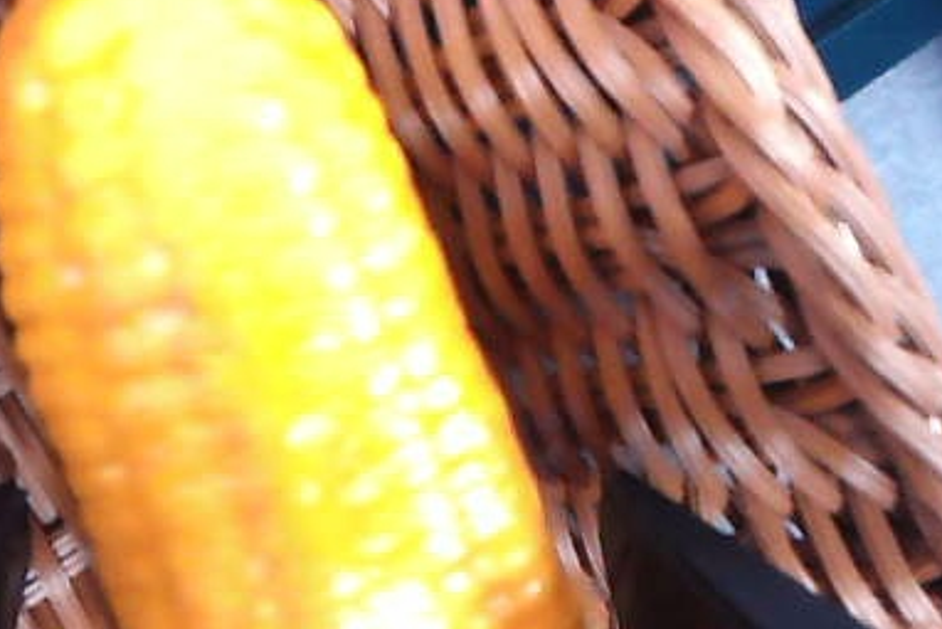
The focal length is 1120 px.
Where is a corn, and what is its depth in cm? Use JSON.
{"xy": [279, 435], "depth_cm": 10.0}
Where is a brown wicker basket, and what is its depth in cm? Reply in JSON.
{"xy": [622, 90], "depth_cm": 11.0}
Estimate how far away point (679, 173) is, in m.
0.111
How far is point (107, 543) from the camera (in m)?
0.106
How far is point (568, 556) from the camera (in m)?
0.134
